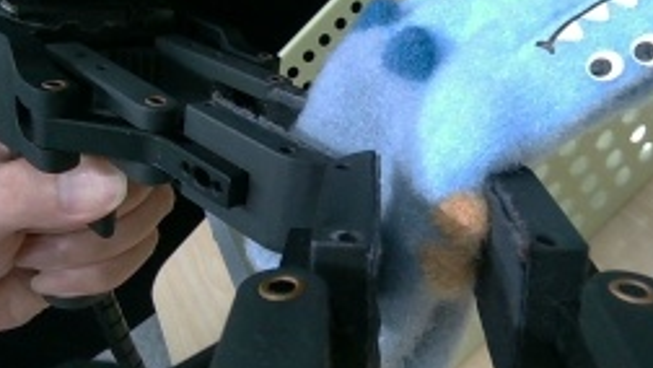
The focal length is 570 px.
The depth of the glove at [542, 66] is 3.4 inches.
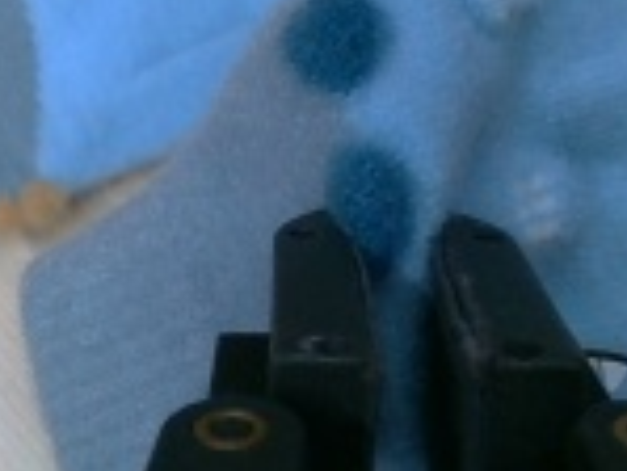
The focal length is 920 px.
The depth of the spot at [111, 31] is 8.1 inches.
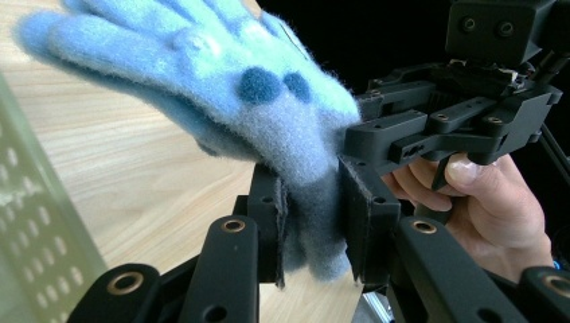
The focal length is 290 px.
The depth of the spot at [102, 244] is 7.9 inches.
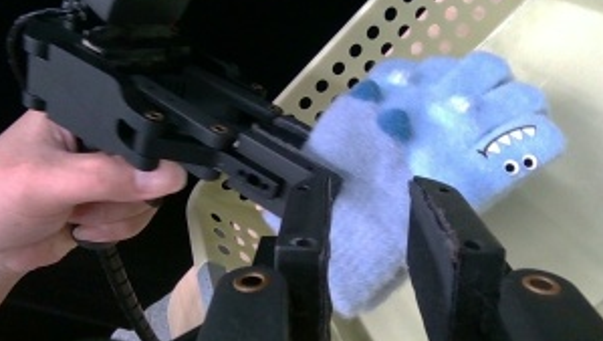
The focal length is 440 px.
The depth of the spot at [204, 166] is 6.3 inches.
